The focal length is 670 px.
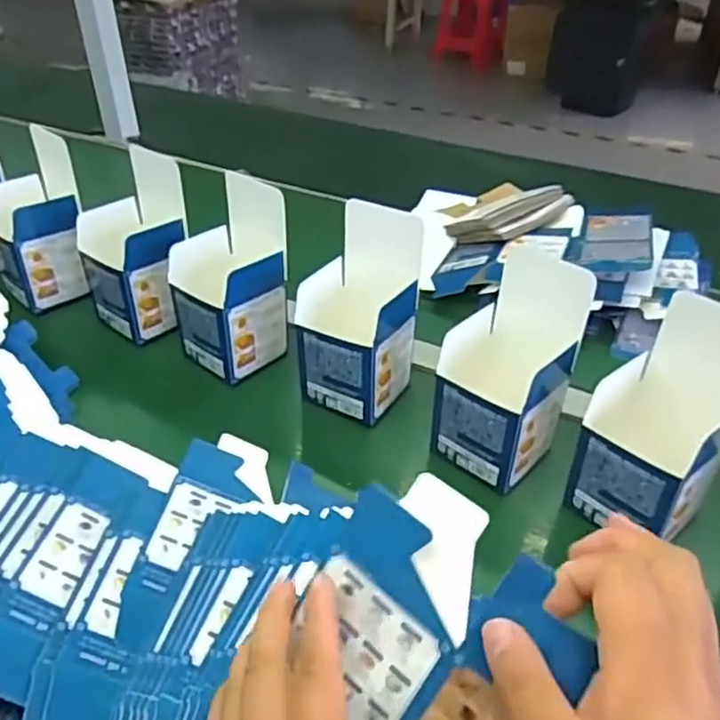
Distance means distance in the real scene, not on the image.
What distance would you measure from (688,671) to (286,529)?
262mm

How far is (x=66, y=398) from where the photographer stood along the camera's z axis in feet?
2.094

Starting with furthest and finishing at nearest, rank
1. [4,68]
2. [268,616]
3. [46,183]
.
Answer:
[4,68]
[46,183]
[268,616]

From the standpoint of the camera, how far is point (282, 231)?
2.102 feet

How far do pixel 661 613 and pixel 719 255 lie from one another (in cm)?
83.8

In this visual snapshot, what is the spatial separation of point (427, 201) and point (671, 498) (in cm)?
61.0

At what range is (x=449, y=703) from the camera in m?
0.307

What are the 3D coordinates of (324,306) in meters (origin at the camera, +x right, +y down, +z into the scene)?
(-0.033, -0.049, 0.618)

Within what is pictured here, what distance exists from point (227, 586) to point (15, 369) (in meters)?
0.253

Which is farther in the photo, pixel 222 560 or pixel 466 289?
pixel 466 289

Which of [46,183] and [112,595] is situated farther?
[46,183]

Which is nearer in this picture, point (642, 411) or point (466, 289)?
point (642, 411)

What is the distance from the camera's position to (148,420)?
0.741 meters

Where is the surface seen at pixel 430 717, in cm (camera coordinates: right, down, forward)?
(3.3, 16.5, 31.1)

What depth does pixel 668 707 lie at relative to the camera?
0.790 ft

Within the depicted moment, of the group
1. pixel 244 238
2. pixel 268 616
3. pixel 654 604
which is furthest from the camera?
pixel 244 238

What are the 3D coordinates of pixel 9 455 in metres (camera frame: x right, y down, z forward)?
(-0.249, 0.068, 0.477)

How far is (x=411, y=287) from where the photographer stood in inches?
24.21

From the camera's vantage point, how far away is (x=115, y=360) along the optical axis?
733mm

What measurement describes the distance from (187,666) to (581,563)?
0.232 metres

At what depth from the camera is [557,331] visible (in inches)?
22.27

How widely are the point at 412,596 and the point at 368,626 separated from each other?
29mm

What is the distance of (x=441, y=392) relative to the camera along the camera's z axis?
56.9 centimetres
